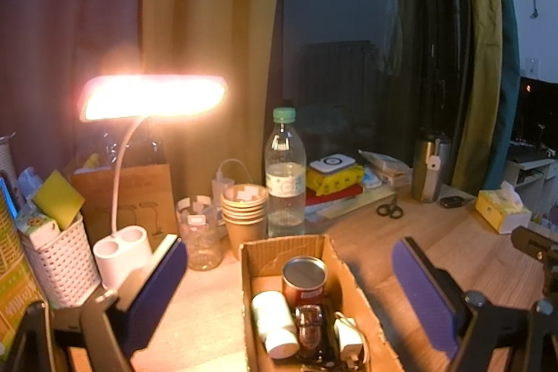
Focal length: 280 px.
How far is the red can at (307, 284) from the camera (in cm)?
31.8
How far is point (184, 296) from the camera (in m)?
0.34
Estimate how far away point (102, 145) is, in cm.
39.8
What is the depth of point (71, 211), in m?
0.28
